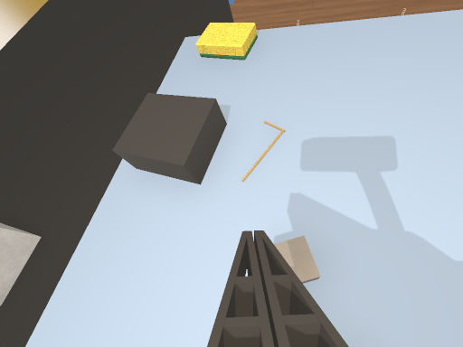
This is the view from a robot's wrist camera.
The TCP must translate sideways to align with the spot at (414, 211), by 15.8 cm to the right.
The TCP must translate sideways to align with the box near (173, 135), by 7.2 cm to the left.
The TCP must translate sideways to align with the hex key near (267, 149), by 3.7 cm to the right.
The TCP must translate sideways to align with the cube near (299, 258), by 4.7 cm to the right.
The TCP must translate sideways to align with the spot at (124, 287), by 12.3 cm to the left.
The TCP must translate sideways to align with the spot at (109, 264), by 14.7 cm to the left.
